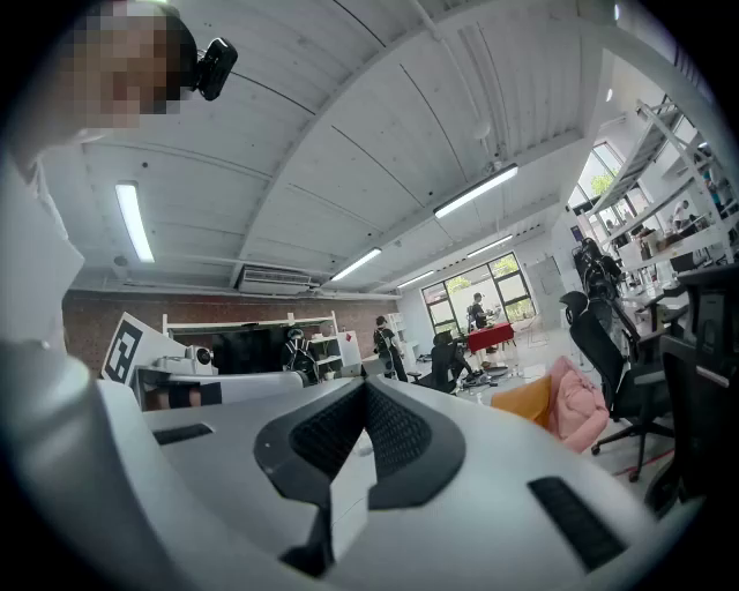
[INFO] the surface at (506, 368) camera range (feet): 8.1
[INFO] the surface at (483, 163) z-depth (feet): 5.7
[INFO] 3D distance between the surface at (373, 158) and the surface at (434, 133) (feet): 2.3
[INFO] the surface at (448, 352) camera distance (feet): 6.6
